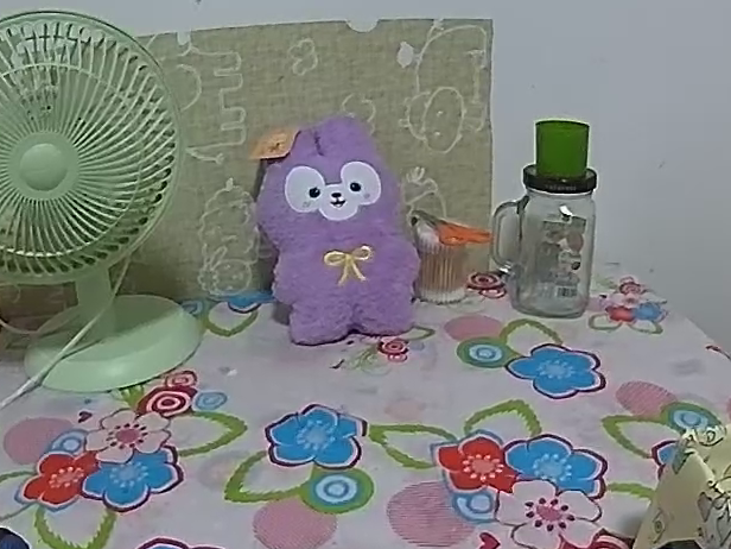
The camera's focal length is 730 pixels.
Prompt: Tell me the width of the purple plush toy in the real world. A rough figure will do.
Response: around 12 cm

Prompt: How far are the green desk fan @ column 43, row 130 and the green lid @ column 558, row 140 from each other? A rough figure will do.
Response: around 45 cm

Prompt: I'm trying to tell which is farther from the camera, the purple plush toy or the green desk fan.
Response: the purple plush toy

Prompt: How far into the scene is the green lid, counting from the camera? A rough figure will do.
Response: around 64 cm

